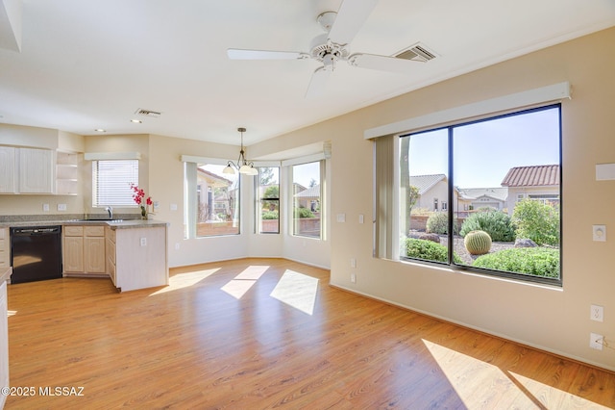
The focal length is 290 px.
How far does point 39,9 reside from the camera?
201 centimetres

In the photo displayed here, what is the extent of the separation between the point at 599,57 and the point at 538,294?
1.99 meters

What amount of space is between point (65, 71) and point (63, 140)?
10.2 feet

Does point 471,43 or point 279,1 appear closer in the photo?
point 279,1

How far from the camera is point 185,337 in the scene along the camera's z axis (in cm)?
282

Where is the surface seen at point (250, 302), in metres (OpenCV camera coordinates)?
(-0.74, 1.26, 3.76)

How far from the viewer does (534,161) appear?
8.83 ft

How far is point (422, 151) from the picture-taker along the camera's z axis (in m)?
3.55

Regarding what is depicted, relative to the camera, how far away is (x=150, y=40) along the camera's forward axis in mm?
2412

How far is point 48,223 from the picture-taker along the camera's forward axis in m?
4.91

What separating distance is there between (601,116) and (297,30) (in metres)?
2.48

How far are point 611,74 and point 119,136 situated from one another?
22.7ft

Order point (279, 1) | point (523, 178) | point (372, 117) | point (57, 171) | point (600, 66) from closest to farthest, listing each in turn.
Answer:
point (279, 1) → point (600, 66) → point (523, 178) → point (372, 117) → point (57, 171)

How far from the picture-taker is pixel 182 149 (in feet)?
19.5

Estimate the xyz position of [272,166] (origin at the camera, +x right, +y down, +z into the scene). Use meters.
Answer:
(-0.81, -0.87, 6.70)

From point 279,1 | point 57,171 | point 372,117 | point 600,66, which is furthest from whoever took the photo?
point 57,171

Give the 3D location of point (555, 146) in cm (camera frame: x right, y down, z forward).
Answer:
(219, -51, 256)

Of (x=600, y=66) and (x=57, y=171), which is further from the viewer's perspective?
(x=57, y=171)

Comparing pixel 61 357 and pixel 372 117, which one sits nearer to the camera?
pixel 61 357

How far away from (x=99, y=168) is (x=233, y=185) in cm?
263

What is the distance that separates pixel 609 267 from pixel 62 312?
545 centimetres

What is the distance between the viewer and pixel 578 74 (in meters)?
2.38

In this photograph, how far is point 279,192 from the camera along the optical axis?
670cm
